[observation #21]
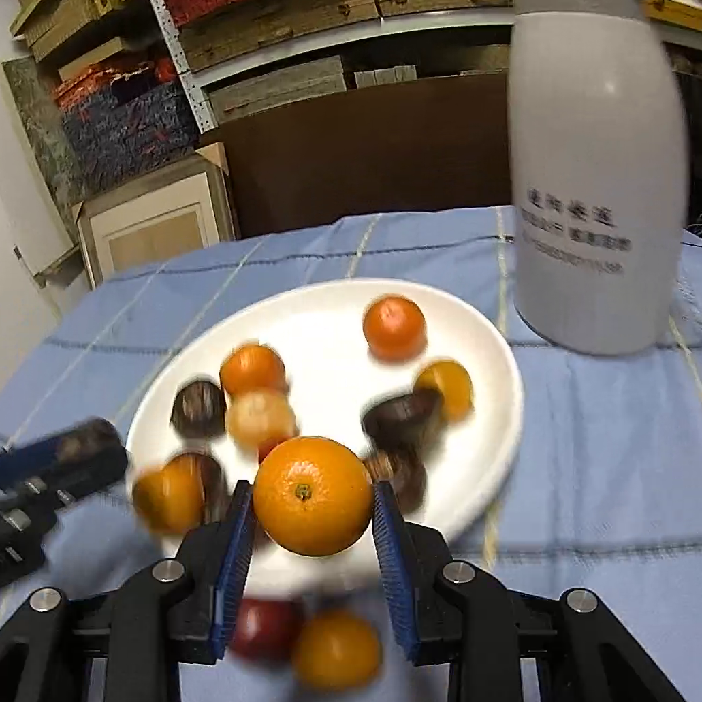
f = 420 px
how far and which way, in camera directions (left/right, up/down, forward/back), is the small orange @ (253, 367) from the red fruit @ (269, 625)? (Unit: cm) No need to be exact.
2 cm to the left; 12 cm up; 11 cm forward
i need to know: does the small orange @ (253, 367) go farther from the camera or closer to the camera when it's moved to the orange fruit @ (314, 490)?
closer
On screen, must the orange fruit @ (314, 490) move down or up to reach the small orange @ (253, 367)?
up
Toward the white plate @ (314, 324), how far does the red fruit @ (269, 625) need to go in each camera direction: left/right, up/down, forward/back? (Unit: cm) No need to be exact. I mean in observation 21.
2 cm to the right; 16 cm up; 19 cm forward
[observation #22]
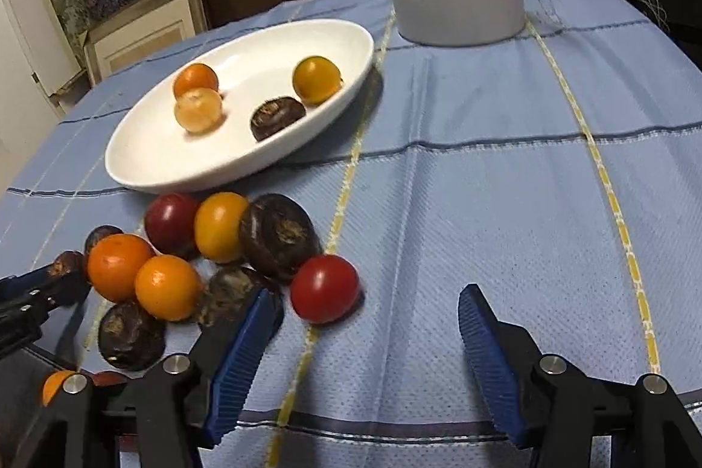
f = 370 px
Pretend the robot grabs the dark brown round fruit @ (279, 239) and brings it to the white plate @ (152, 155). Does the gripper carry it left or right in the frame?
left
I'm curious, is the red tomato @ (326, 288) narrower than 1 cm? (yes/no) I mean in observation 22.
no
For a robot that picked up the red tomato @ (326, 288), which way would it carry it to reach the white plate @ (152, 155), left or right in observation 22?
left
